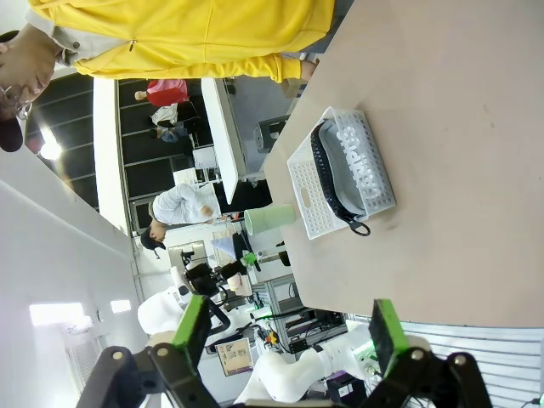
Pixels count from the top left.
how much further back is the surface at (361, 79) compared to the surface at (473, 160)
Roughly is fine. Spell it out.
Eighteen centimetres.

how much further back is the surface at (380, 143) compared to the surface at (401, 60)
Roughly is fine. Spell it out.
Ten centimetres.

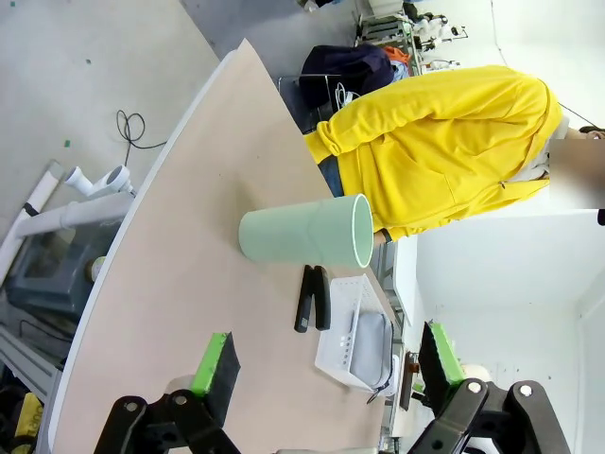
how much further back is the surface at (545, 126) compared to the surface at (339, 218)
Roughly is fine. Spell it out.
Thirty-one centimetres.

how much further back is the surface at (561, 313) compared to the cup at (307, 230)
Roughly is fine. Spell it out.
Two hundred sixty-six centimetres.

